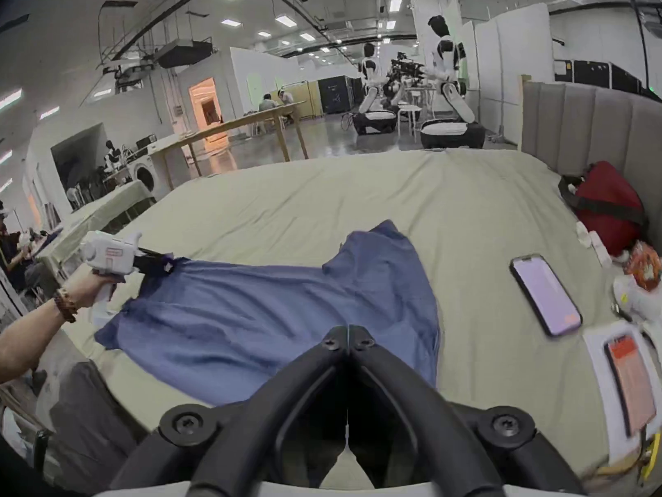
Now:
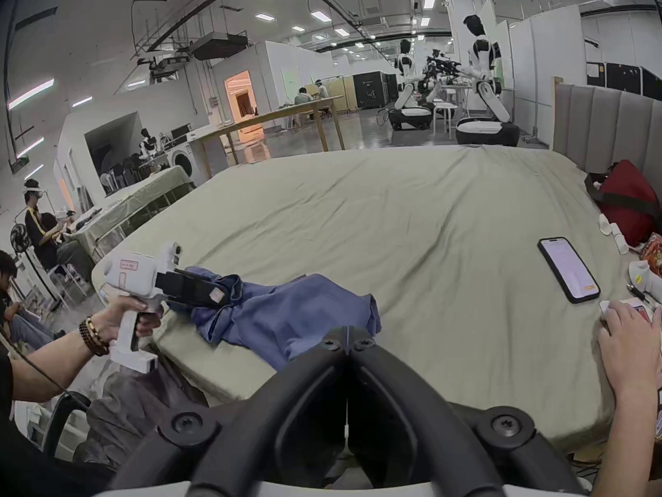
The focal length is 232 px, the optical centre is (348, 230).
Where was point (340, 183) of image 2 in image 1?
[293, 198]
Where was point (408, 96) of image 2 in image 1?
[372, 99]
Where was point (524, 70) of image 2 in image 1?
[489, 69]
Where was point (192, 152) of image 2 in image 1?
[154, 165]
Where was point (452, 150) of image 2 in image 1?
[415, 155]
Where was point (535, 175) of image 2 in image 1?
[504, 179]
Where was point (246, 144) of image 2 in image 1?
[211, 153]
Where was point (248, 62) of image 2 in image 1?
[213, 69]
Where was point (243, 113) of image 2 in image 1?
[208, 121]
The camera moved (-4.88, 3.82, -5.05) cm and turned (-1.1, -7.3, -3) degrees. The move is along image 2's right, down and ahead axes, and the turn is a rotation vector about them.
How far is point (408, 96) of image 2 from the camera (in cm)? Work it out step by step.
Match in image 1: (372, 99)
Lens distortion: too large to triangulate
Estimated depth ~ 331.8 cm
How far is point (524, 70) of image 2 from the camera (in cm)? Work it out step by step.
Match in image 1: (489, 69)
Lens distortion: too large to triangulate
Estimated depth ~ 217.2 cm
